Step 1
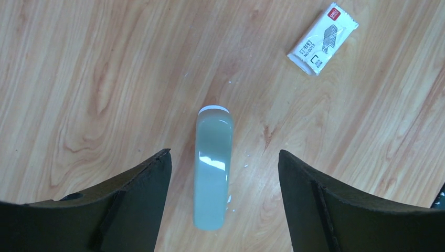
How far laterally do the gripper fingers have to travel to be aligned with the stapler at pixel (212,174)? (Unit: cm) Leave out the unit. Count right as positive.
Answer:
-1
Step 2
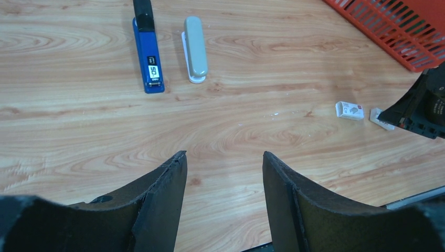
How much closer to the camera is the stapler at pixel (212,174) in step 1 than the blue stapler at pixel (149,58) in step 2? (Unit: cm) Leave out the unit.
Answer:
17
